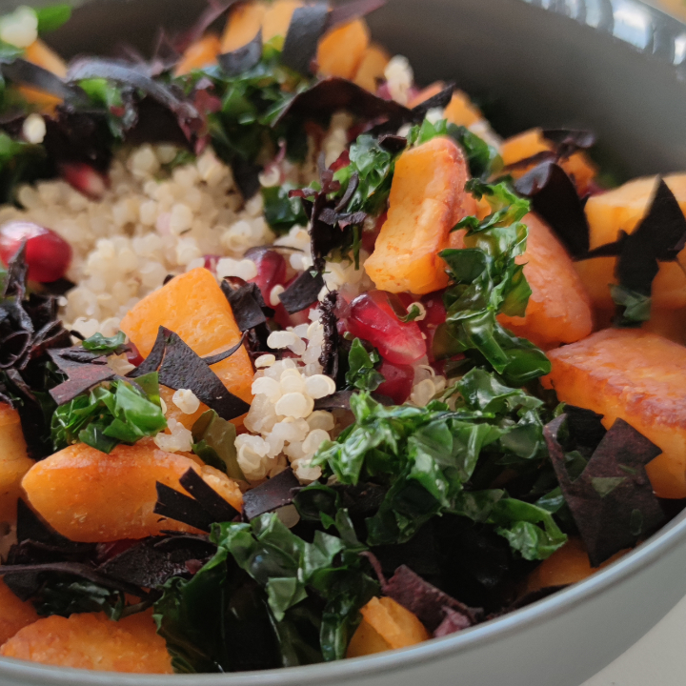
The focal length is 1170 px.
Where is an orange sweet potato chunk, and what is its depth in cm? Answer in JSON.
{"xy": [112, 490], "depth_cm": 14.4}
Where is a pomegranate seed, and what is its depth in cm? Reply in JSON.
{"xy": [386, 329], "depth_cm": 15.5}
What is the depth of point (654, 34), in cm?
18.6
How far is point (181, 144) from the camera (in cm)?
19.7
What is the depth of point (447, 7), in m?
0.207
